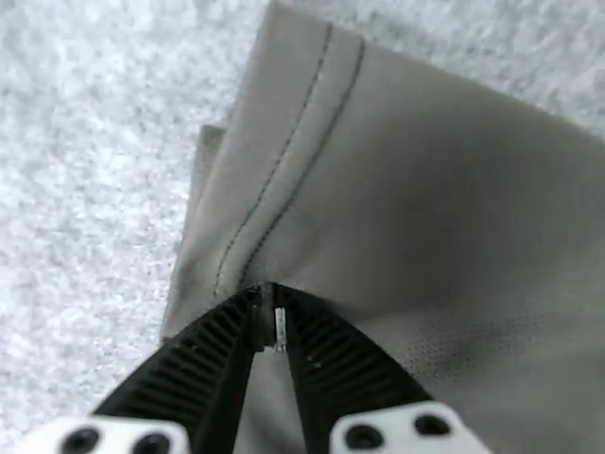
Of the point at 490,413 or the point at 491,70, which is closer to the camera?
the point at 491,70

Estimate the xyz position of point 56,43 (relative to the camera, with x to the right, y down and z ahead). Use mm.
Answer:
(-46, -34, 83)

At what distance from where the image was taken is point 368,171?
95 millimetres

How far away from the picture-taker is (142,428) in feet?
0.24

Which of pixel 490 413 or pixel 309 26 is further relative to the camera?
pixel 490 413

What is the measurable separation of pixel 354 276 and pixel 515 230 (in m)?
0.04

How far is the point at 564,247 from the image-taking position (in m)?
0.10

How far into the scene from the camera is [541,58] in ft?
0.28

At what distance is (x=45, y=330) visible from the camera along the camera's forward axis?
12.0cm

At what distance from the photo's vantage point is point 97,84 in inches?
3.43

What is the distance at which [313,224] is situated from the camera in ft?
0.34

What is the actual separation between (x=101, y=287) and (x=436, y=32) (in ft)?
0.32

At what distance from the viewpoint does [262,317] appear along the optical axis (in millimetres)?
110

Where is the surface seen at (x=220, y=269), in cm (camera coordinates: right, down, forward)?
(-1.8, 1.2, 10.6)

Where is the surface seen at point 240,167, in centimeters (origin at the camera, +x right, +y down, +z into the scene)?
(-1.1, -1.2, 9.5)

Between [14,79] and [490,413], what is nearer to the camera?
[14,79]

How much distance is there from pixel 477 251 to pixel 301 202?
0.04 m

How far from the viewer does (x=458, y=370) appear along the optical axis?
11.7 centimetres

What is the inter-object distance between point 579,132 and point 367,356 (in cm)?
6.5

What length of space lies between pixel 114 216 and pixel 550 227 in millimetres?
101

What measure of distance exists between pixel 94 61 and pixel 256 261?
56 millimetres
